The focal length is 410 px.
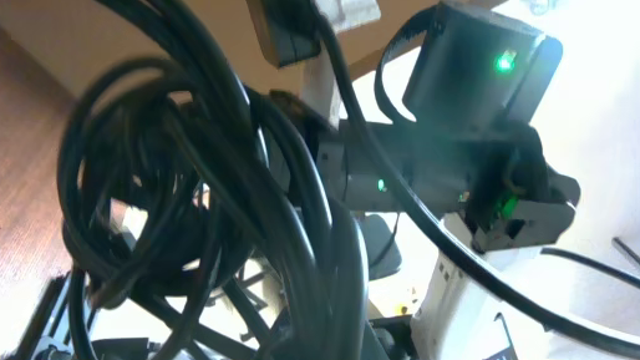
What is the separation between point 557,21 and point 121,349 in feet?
9.385

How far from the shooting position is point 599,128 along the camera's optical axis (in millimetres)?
2822

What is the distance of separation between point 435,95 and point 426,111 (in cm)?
1.0

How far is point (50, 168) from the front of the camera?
616 mm

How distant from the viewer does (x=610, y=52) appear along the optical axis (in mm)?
2540

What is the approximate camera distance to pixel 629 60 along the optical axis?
2.565 meters

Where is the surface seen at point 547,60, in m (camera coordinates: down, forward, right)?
(-0.064, 0.213, 0.122)

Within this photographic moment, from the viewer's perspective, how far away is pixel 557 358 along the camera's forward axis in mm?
3671

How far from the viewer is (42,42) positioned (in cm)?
69.8

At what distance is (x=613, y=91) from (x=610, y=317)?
223.3 centimetres

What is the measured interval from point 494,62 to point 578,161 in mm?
3333

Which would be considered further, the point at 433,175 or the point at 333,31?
the point at 433,175

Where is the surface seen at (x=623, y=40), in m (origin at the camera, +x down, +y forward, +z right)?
(-0.886, 2.499, 1.925)

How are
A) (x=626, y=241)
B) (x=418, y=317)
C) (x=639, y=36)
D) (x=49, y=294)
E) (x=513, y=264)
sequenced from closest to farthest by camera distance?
(x=513, y=264) → (x=418, y=317) → (x=49, y=294) → (x=639, y=36) → (x=626, y=241)

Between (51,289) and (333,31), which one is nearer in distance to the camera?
(333,31)

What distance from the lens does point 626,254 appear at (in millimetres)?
3465

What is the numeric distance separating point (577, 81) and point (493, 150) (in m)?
2.951

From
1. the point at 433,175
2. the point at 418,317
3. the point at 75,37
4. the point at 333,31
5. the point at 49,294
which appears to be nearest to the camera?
the point at 333,31

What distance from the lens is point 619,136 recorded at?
2854 mm

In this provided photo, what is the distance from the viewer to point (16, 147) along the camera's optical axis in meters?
0.581

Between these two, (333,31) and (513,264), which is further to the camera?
(513,264)

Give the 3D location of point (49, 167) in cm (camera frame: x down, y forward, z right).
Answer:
(-1.9, 61.7, -40.9)

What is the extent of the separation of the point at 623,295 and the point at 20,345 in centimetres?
444.3
